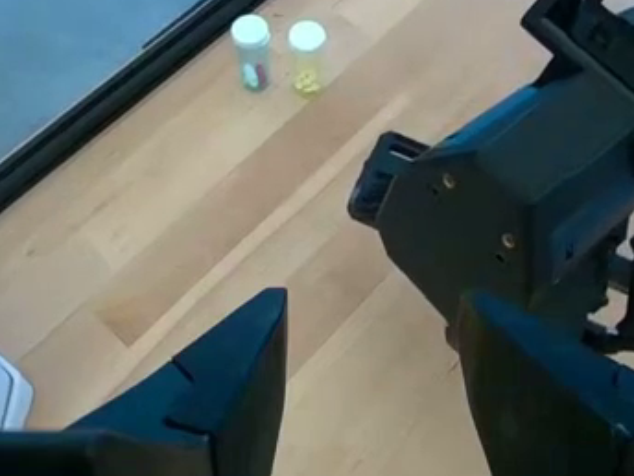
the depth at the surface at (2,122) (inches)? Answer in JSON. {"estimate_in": 56.1}
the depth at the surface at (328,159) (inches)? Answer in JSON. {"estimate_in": 18.1}
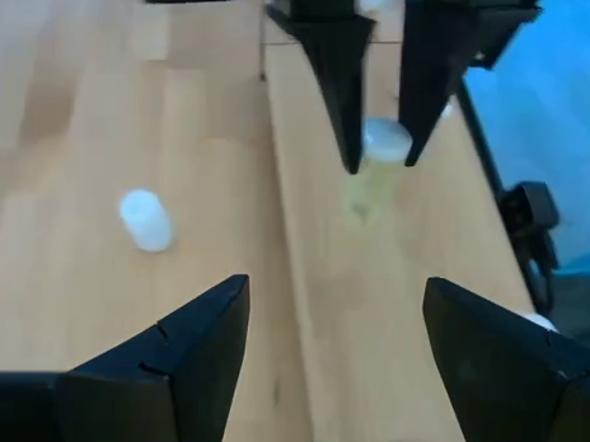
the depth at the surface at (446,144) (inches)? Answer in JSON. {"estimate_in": 16.0}
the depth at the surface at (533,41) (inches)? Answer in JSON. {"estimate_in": 74.0}
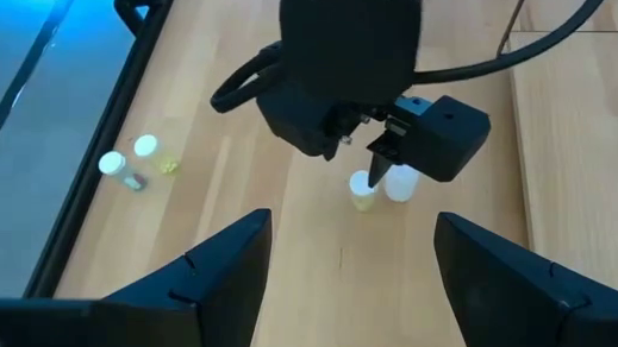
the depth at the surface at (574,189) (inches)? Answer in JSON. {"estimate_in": 14.6}
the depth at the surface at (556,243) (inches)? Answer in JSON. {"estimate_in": 13.9}
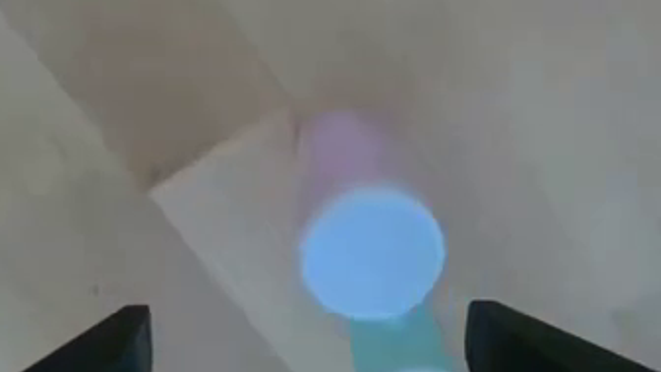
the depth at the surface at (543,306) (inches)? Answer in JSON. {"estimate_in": 7.8}
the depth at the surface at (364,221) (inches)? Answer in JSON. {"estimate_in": 4.5}
